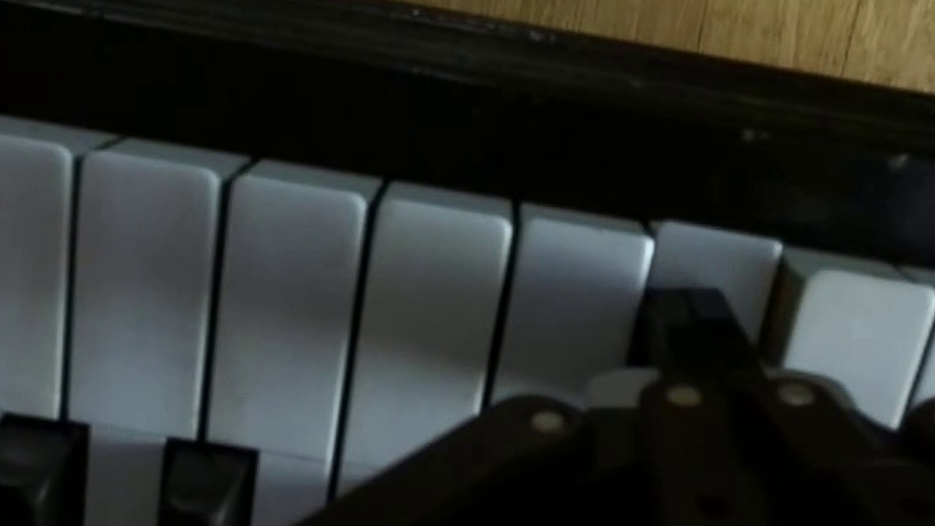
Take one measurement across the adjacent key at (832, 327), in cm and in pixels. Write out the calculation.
Actual size ≈ 2.5 cm
Edge pixels: (778, 309), (921, 357)
Size in pixels = √((921 − 778)² + (357 − 309)²) = 151 px
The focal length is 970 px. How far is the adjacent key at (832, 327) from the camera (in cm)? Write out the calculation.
Depth = focal length × actual size ÷ size in pixels = 970 × 2.5 ÷ 151 = 16.1 cm
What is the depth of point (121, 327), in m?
0.160
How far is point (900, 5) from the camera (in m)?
0.867
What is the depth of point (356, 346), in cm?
16.1
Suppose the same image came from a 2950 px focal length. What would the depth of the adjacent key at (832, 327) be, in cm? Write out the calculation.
Depth = focal length × actual size ÷ size in pixels = 2950 × 2.5 ÷ 151 = 48.8 cm
